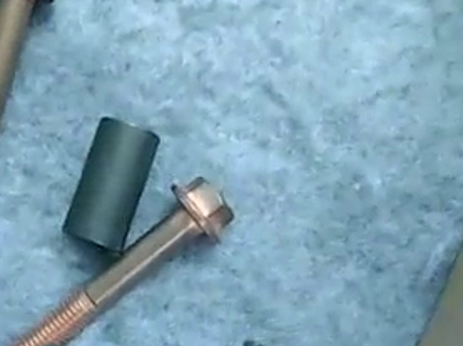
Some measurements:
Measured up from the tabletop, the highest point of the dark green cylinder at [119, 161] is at 1.5 cm.
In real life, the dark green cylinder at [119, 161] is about 3.4 cm long.
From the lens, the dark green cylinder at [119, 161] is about 20.3 cm away.
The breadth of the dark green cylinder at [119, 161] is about 1.7 cm.
